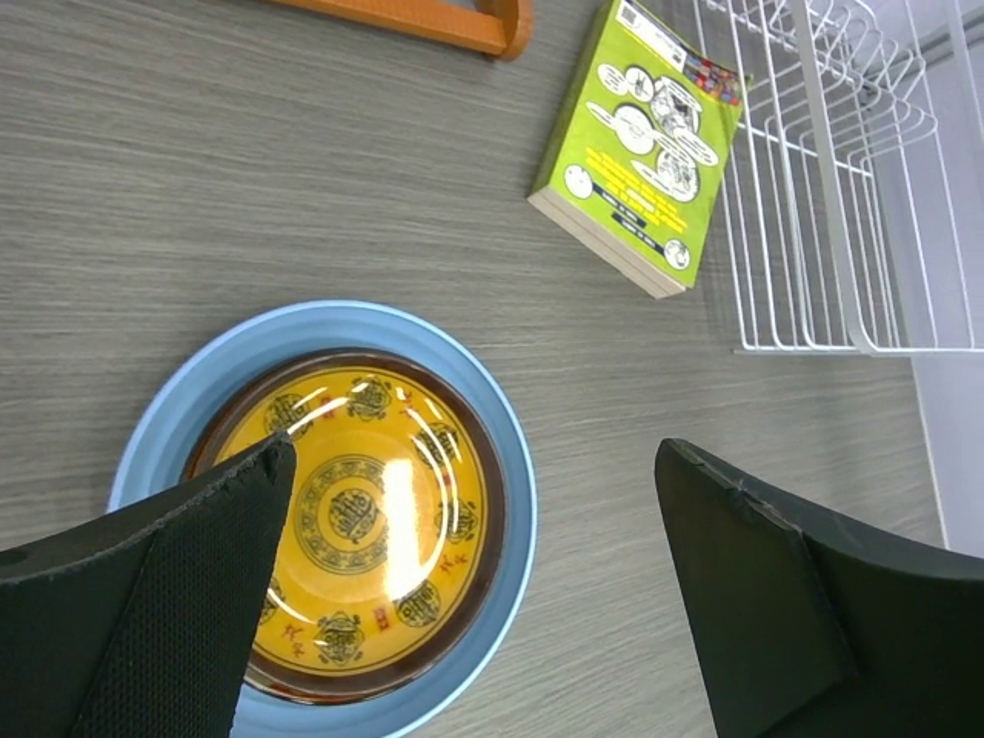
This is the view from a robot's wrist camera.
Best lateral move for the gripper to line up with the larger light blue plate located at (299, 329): left.
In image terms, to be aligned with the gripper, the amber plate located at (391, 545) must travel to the right.
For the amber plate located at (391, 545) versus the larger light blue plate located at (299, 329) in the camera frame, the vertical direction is down.
